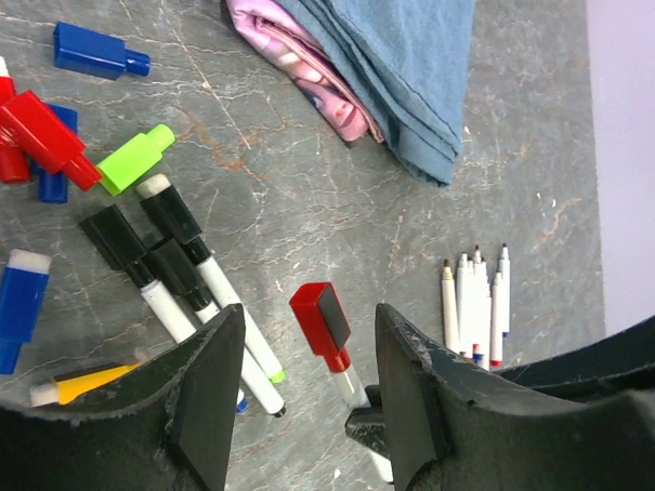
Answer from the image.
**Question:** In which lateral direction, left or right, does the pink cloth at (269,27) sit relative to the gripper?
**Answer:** left

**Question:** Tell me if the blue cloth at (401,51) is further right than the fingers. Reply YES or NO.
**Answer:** YES.

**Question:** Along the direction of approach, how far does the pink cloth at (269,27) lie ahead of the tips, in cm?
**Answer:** 14.1

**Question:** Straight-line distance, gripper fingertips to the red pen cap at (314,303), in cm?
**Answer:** 1.3

